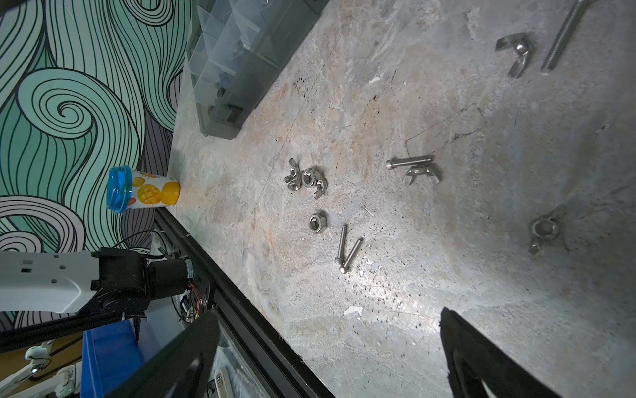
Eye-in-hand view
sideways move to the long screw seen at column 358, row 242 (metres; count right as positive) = 0.032
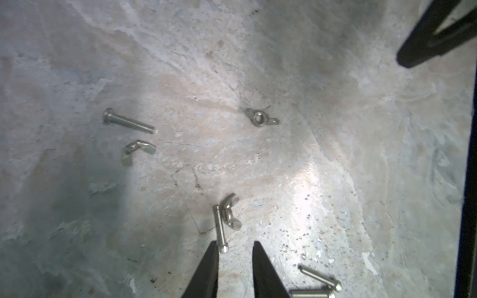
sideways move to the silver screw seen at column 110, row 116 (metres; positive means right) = -0.103
